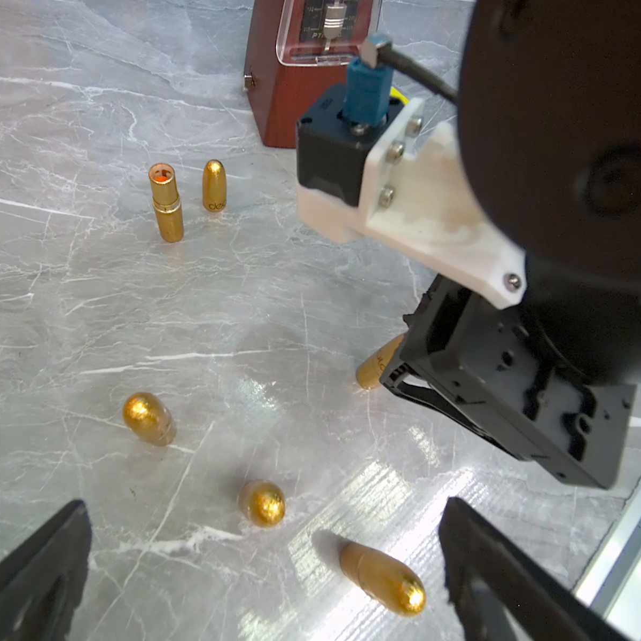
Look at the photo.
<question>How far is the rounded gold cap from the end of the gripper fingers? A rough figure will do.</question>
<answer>23 cm</answer>
